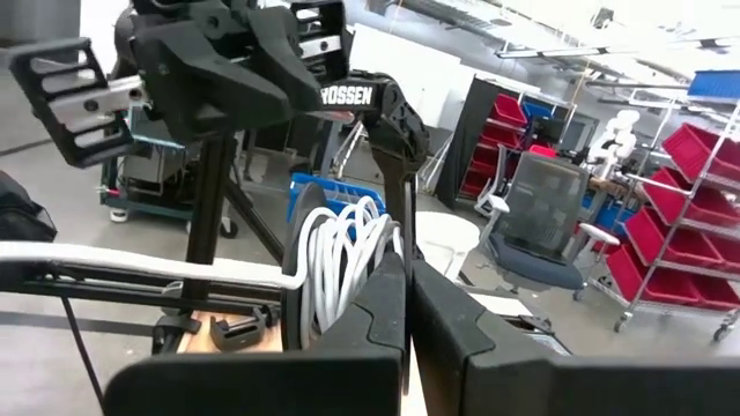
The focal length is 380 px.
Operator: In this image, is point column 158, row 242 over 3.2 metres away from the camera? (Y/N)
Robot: N
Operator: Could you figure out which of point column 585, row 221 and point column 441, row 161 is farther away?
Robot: point column 441, row 161
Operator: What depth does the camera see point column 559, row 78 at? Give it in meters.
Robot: 5.27 metres
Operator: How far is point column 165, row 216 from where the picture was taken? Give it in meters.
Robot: 2.46 metres
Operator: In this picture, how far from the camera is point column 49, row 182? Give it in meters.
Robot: 2.48 metres
